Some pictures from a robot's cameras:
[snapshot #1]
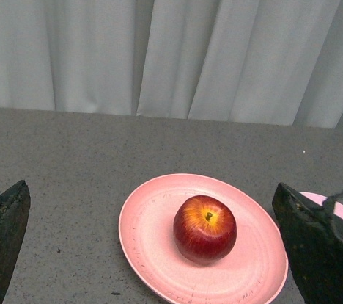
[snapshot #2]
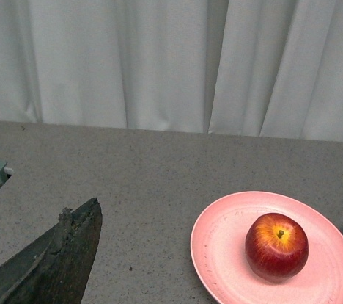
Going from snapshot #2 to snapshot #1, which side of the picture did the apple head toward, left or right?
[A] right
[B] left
[B]
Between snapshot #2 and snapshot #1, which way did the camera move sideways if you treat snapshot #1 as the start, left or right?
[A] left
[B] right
[A]
